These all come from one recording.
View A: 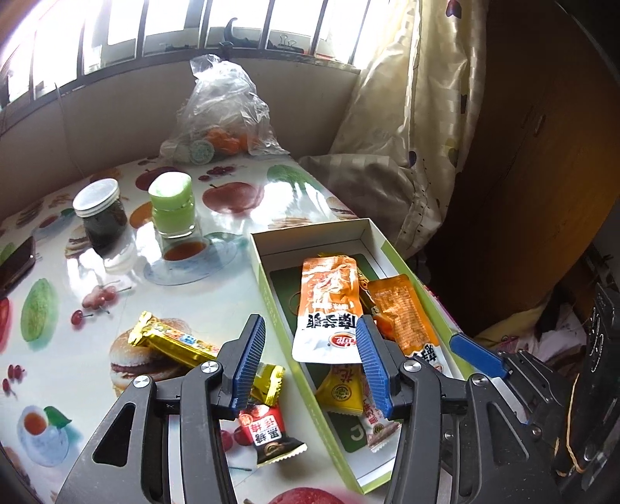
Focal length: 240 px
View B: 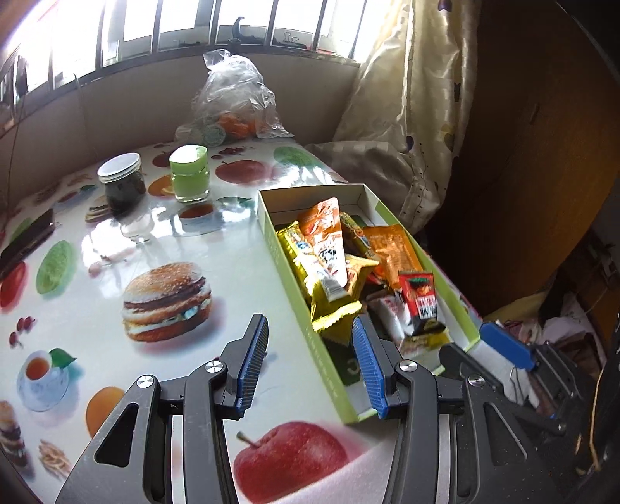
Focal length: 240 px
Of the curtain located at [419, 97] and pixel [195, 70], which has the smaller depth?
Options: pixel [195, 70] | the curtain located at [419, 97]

pixel [195, 70]

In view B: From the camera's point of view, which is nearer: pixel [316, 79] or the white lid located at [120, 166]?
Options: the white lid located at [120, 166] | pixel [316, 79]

the white lid located at [120, 166]

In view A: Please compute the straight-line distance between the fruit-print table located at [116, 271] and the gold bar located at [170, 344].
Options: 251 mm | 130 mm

130 mm

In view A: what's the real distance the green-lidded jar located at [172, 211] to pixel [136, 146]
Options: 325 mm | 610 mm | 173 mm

325 mm

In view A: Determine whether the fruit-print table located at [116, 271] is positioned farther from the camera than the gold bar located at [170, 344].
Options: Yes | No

Yes

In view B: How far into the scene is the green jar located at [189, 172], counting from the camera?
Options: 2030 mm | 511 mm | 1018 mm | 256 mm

256 mm

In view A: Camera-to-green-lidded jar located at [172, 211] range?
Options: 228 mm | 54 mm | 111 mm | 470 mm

228 mm

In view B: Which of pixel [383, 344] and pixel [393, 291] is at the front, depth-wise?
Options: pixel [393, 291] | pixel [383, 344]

pixel [383, 344]

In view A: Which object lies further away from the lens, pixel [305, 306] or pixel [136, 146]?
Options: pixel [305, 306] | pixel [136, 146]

pixel [136, 146]

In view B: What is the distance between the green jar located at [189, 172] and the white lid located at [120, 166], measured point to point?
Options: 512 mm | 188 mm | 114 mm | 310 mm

114 mm

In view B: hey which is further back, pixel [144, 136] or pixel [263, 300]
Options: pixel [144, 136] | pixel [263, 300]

pixel [144, 136]

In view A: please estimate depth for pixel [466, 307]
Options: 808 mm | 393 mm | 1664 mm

808 mm

